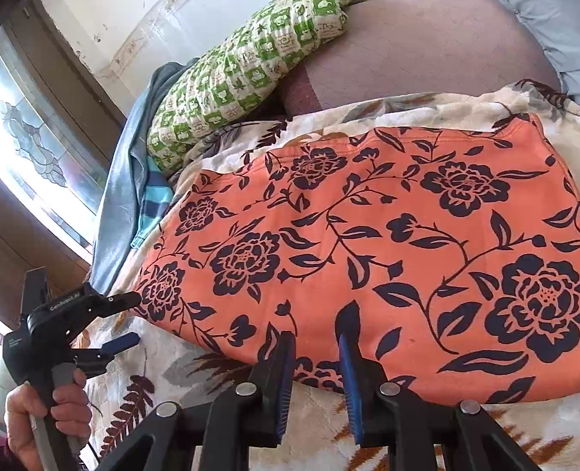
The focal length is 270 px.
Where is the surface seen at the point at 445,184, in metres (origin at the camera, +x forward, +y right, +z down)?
(0.196, 0.131, -0.047)

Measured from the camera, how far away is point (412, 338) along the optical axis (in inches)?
5.34

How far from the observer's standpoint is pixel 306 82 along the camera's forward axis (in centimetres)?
44.2

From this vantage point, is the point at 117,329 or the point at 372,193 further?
the point at 117,329

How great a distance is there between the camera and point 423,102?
0.306 m

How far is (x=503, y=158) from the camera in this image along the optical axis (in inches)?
7.07

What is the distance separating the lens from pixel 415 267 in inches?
6.41

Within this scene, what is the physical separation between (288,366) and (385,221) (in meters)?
0.144

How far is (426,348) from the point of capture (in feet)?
0.417

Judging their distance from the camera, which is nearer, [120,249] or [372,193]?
[372,193]

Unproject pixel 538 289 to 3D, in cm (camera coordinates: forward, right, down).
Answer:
(10.2, 14.5, 2.6)

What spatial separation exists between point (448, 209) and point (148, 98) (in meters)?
0.673

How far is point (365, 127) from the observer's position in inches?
13.30

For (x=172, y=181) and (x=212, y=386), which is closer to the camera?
(x=212, y=386)

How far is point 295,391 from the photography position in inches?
6.55

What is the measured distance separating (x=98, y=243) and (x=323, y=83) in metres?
0.603

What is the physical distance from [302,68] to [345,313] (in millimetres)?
450
